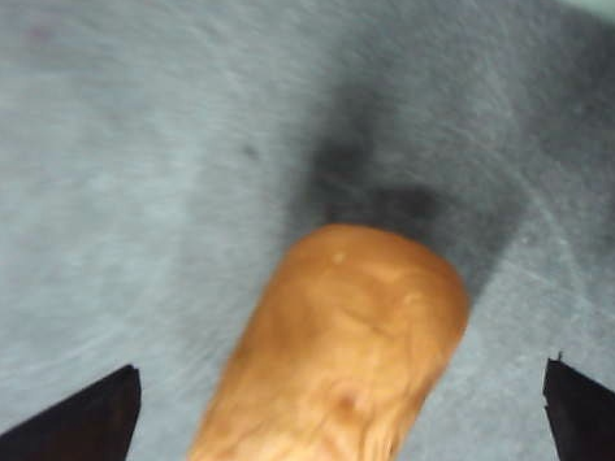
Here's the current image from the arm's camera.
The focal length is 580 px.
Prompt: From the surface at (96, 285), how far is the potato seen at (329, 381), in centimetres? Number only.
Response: 9.3

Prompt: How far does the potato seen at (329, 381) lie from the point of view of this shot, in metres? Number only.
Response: 0.123

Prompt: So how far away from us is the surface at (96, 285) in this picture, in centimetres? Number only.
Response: 18.3

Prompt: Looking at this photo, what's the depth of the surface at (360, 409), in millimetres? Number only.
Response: 122

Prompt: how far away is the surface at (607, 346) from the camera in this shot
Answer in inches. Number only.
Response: 6.3

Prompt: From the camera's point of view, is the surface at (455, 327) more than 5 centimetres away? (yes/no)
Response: yes

